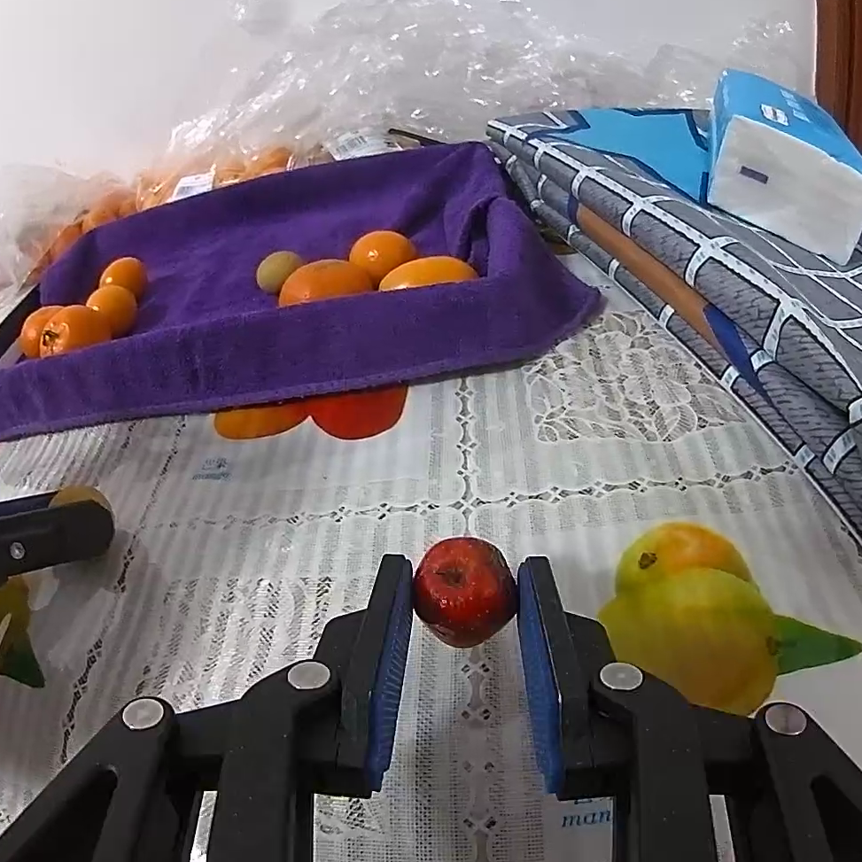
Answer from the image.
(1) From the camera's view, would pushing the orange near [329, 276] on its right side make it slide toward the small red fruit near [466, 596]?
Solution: No
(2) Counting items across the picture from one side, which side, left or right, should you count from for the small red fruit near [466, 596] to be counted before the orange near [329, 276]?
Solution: Right
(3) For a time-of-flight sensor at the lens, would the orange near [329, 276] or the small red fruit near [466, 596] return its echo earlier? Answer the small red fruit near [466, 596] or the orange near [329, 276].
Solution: The small red fruit
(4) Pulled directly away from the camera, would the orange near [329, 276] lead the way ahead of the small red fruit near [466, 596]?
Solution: Yes
